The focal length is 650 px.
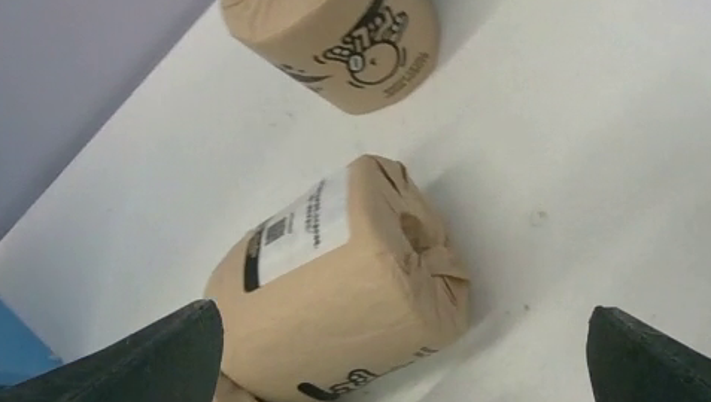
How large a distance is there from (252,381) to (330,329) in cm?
5.5

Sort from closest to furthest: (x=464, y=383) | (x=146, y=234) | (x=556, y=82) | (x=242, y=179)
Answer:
(x=464, y=383) < (x=556, y=82) < (x=242, y=179) < (x=146, y=234)

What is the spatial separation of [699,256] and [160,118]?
1.513 feet

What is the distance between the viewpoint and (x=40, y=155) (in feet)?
2.100

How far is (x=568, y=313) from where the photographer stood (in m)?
0.339

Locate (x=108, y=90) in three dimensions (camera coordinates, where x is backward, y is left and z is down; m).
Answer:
(-0.631, 0.228, -0.102)

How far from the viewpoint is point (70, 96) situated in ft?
2.024

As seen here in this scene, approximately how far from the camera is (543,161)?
1.244 feet

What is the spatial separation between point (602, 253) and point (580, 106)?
0.308 feet

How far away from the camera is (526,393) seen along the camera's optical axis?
1.102ft

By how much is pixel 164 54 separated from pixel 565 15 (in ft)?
1.265

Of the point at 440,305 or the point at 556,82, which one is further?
the point at 556,82

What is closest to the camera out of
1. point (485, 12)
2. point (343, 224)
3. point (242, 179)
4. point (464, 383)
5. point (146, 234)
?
point (343, 224)

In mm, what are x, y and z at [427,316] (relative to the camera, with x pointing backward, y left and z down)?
(-310, -35, 56)

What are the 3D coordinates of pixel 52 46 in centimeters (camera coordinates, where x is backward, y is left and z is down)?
(-58.2, 25.6, -13.1)

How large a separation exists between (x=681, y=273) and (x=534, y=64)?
163 mm

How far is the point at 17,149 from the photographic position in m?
0.625

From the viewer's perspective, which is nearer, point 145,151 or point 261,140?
point 261,140

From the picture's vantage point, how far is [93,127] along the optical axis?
647 millimetres

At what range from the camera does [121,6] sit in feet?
1.929

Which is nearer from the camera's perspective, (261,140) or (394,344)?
(394,344)

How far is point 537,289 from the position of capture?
0.353 meters

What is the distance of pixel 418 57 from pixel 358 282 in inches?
7.56
